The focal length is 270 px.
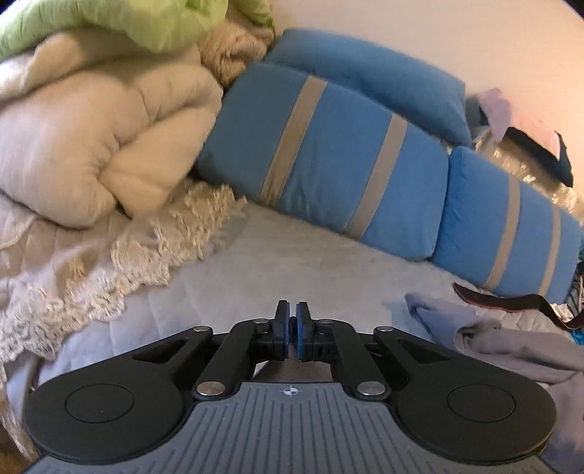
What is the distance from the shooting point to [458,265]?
54.6cm

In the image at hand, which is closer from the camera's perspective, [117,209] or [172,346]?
[172,346]

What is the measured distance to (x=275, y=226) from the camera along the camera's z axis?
0.50 metres

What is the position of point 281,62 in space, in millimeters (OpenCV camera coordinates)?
(-23, -456, 572)

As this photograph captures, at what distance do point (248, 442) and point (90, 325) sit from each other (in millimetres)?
210

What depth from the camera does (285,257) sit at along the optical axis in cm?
40.9

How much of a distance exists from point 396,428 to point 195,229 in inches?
14.22

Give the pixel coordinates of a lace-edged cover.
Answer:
(110,263)

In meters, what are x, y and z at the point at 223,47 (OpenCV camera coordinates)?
(-0.137, -0.404, 0.436)

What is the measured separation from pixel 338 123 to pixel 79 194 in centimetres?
46.6

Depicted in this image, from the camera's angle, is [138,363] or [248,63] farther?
[248,63]

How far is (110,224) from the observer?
1.086ft

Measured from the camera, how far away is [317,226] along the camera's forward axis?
55.4 centimetres

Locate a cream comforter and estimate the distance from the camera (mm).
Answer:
[91,146], 240 mm

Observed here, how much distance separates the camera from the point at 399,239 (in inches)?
21.16

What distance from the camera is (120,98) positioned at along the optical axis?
0.26 metres

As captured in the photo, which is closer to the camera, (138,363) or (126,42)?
(138,363)

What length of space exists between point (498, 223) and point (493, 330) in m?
0.34

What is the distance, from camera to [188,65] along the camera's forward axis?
0.36m
